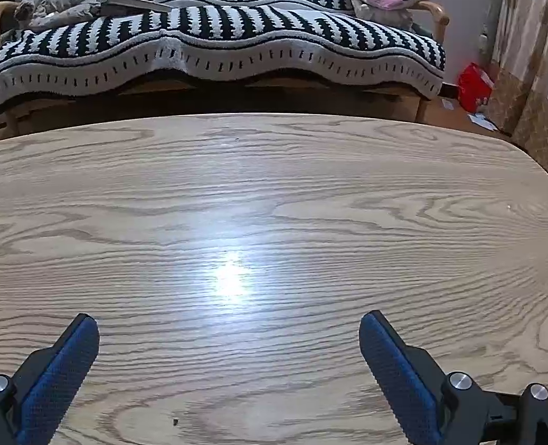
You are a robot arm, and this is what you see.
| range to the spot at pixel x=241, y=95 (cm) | 96.6 |
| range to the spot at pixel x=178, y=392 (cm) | 17.2 |
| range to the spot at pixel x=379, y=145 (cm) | 41.7 |
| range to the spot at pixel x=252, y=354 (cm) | 19.8 |
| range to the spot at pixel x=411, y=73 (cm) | 101.6 |
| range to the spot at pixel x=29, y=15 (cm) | 68.3 |
